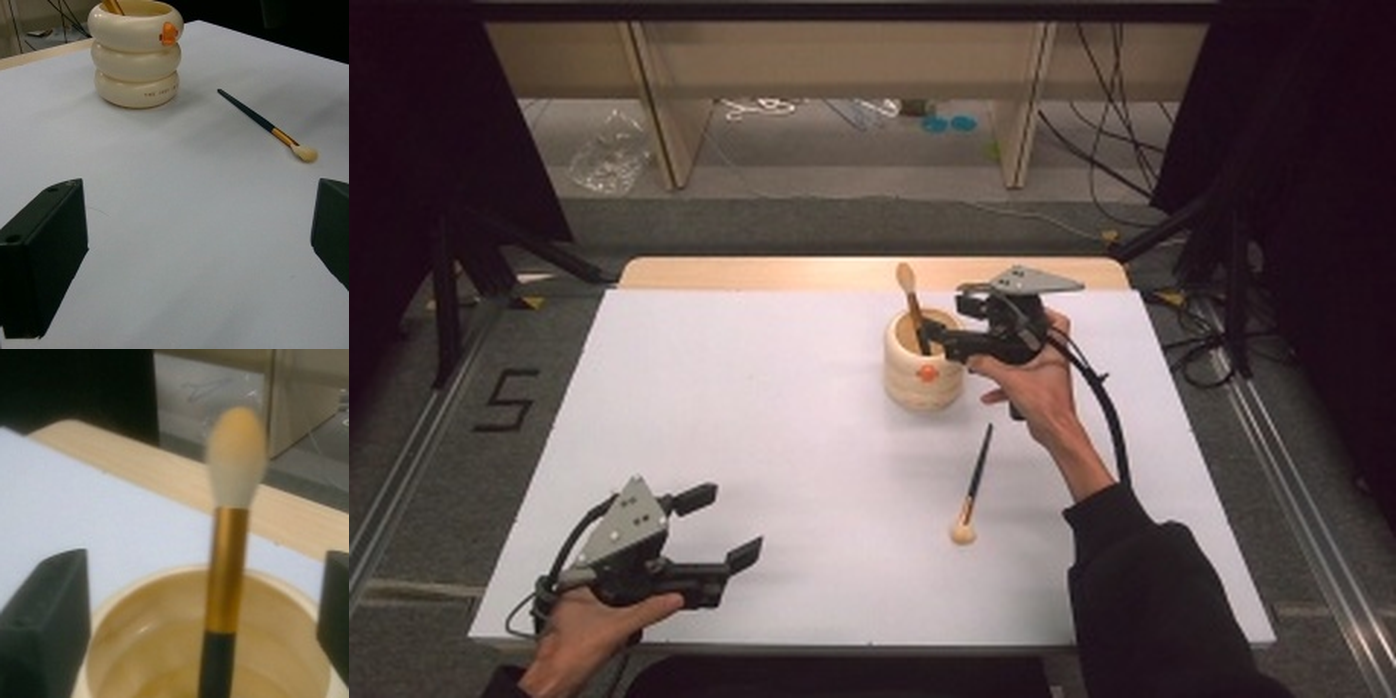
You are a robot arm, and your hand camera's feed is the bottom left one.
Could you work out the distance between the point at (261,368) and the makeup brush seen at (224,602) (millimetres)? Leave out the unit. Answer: 1594
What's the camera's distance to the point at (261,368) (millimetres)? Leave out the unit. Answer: 1606
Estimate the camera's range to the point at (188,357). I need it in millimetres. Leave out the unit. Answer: 1837
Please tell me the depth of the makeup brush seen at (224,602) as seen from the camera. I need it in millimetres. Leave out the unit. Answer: 150
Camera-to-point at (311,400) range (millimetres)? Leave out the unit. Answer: 1739
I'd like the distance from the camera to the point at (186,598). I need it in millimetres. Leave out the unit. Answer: 177
